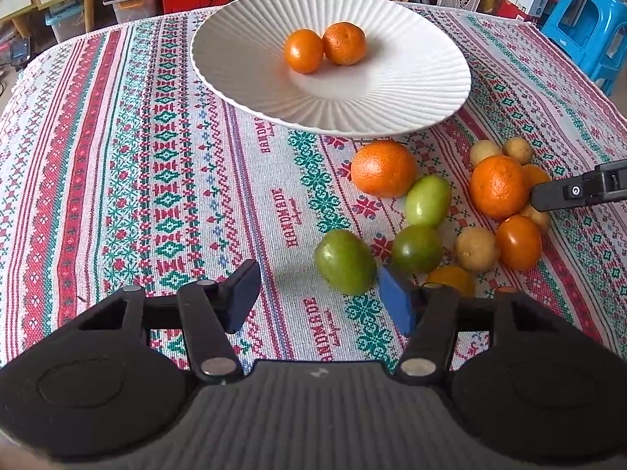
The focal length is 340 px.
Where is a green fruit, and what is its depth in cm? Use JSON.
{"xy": [345, 262], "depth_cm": 15.3}
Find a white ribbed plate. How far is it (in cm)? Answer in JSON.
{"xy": [420, 93], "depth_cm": 22.8}
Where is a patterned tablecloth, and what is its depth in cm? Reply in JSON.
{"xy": [157, 170], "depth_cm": 19.7}
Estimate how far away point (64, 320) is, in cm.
13.5
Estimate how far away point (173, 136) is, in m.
0.216
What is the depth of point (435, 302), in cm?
8.8
